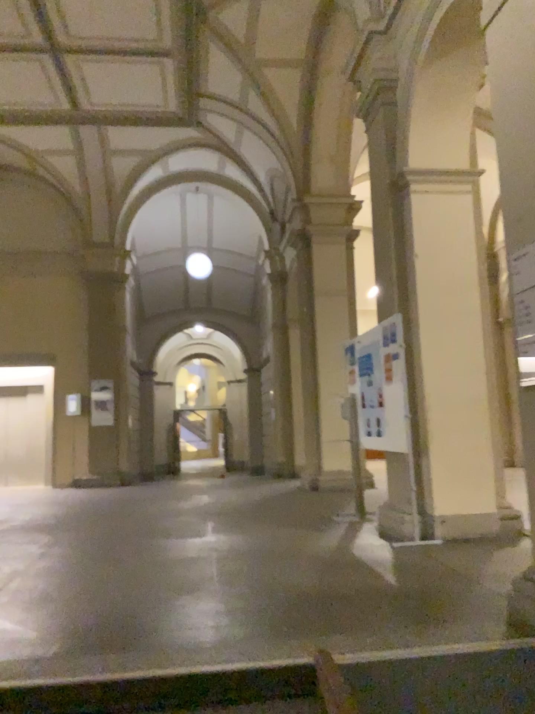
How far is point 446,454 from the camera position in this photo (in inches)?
194

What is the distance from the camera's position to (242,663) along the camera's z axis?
100 inches

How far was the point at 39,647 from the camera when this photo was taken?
2.86 metres

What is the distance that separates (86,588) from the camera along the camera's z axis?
3.79m

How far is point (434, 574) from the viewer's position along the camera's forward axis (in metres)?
3.80

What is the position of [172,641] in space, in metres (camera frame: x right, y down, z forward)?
(-0.44, 1.39, 2.83)

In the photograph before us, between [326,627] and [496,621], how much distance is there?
82cm

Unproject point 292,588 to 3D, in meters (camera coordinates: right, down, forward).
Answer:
(0.16, 1.45, 3.62)

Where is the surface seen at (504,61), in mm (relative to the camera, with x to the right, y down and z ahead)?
(1183, -1430, 2959)

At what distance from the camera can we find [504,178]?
3084 millimetres

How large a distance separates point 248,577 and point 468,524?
2.02 metres

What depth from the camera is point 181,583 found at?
3846 millimetres

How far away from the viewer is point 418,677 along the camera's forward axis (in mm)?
2348

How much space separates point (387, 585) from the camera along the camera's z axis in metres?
3.60
